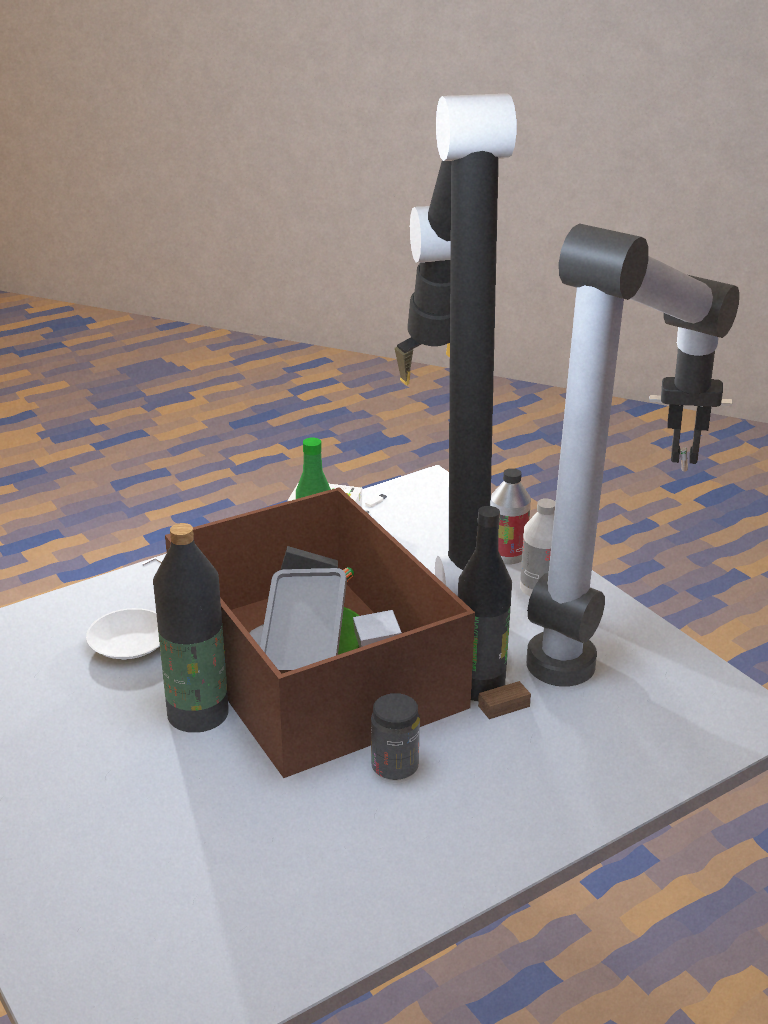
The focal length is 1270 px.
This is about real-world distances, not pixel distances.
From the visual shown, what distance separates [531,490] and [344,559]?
2084 millimetres

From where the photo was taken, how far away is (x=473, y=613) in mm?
1757

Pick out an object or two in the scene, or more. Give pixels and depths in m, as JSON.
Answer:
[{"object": "bottle", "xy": [190, 635], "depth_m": 1.710}, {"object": "bowl", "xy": [124, 633], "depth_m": 1.991}]

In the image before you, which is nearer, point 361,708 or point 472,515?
point 361,708

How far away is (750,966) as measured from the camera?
98.20 inches

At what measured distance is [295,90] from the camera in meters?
4.611

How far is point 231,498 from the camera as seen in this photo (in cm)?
404.8

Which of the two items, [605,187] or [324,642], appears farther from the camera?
[605,187]

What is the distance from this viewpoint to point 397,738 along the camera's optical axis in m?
1.671

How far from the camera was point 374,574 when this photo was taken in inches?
78.89

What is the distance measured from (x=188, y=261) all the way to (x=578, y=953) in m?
3.440

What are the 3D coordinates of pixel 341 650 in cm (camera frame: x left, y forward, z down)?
(6.5, 195.1, 21.3)

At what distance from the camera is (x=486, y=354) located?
177.7 cm

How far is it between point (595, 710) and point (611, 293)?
0.614m

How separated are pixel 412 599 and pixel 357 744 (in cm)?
25.3

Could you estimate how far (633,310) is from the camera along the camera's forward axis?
14.811 ft

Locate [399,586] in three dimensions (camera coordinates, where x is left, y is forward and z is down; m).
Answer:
(-0.024, 1.934, 0.113)

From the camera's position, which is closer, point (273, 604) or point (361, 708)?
point (361, 708)
